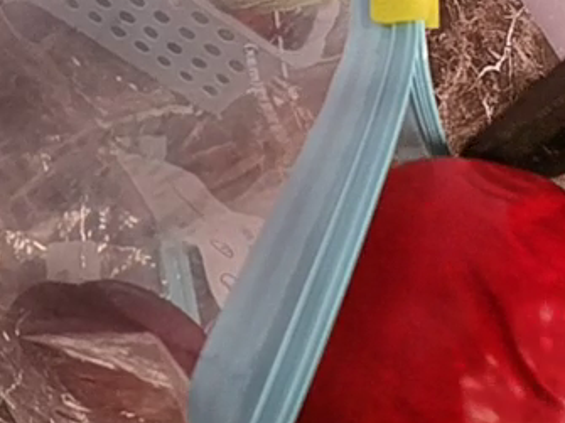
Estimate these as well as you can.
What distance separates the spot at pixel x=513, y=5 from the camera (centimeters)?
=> Depth: 61.2 cm.
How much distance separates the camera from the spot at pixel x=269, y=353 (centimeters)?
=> It's 7.3 cm away.
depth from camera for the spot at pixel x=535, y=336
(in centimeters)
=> Roughly 6.9 cm.
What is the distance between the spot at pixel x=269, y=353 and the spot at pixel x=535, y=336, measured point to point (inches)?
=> It's about 1.4 in.
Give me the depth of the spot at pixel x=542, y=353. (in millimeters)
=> 68 mm or so.
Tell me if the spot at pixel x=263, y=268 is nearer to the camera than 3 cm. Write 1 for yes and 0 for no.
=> 0
